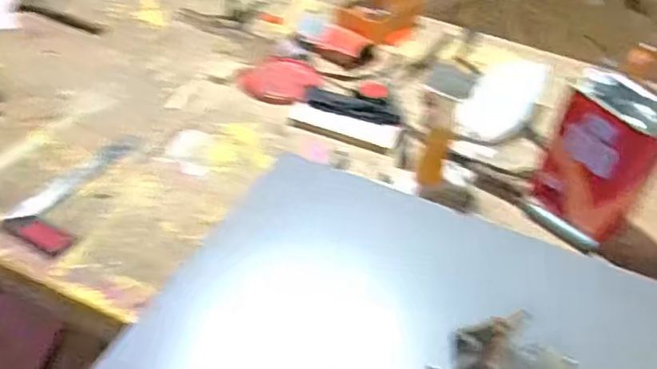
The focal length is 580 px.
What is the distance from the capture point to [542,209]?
3.505 feet

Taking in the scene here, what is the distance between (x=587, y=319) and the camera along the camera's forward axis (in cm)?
101.8

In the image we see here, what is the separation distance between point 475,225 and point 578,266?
0.631ft

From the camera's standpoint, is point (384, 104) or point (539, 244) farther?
point (384, 104)

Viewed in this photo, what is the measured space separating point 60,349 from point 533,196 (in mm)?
1255

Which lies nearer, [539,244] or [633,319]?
[633,319]

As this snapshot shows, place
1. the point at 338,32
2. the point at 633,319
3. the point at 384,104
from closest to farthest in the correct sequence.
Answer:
1. the point at 633,319
2. the point at 384,104
3. the point at 338,32

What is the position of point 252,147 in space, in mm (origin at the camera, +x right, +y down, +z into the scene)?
(-149, -73, 1143)

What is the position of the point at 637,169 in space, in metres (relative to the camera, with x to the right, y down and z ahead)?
(0.505, -0.024, 0.949)

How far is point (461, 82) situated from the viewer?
1.03 metres

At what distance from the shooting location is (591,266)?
1.02 metres

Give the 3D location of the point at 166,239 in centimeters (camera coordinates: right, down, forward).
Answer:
(-26.1, 8.8, 93.7)

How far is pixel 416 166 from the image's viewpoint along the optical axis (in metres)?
1.12

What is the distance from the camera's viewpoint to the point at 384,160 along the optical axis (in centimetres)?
112.7

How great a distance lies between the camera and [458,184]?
43.50 inches

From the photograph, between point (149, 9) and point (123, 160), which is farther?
point (149, 9)

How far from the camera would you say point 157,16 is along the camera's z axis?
1.49 meters

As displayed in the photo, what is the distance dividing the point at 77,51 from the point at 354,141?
672 millimetres

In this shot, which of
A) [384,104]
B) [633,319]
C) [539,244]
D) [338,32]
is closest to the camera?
[633,319]

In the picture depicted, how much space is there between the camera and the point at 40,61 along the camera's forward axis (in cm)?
126.3

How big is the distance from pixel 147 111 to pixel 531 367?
2.838ft

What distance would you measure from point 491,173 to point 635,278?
0.31m

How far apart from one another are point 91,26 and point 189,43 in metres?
0.25
